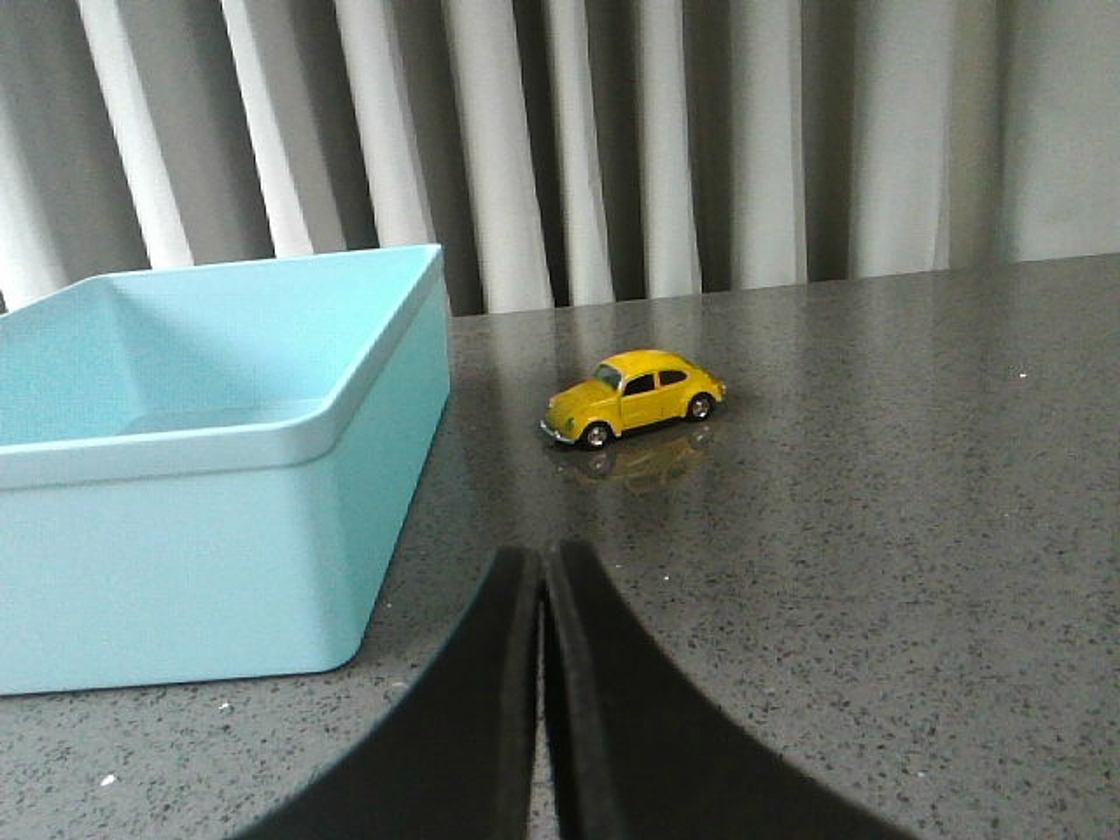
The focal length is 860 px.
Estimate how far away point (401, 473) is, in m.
0.421
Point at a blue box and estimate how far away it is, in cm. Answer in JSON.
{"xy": [137, 406], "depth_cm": 58.3}
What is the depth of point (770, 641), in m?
0.316
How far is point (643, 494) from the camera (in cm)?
43.3
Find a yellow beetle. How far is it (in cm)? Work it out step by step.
Location: (636, 389)
Endpoints: (542, 418), (710, 373)
Span in pixels = √((710 − 542)² + (418 − 373)²) = 174 px
Real span ≈ 10.3 cm
Distance = focal length × real span ÷ span in pixels = 860 × 10.3 ÷ 174 = 50.9 cm
